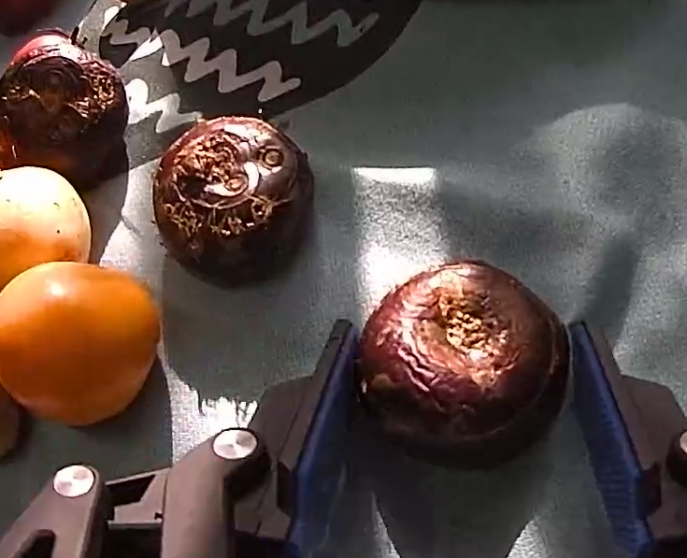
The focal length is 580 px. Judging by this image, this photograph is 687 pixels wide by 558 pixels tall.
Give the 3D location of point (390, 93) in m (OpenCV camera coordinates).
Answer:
(0.013, -0.055, 0.165)

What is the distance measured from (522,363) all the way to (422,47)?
0.369 feet

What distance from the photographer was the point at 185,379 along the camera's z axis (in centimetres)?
13.6

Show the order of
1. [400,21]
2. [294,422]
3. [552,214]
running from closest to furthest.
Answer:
[294,422] → [552,214] → [400,21]

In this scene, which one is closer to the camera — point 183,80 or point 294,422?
point 294,422

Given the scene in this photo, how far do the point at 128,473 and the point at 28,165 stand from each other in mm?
91

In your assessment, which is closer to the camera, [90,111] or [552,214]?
[552,214]

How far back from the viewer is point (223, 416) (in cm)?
13.1

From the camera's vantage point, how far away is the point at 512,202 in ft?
0.46

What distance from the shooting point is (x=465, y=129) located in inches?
6.04

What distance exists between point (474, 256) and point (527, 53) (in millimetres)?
74

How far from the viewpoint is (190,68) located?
0.610ft

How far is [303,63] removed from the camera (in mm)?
180

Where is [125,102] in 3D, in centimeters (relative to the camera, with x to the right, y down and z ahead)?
(-7.1, -5.2, 16.7)

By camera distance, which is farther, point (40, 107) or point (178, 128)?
point (178, 128)

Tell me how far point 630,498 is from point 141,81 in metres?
0.19

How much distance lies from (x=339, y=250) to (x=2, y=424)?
100 millimetres

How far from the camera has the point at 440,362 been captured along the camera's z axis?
10.6 centimetres

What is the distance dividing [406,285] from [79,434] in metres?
0.09

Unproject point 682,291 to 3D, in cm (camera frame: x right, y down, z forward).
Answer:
(8.0, 0.5, 12.0)

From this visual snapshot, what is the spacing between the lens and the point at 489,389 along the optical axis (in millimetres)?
102

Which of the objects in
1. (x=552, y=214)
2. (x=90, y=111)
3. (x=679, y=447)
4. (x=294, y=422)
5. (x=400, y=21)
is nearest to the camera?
(x=679, y=447)

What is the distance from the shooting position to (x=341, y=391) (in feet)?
0.35
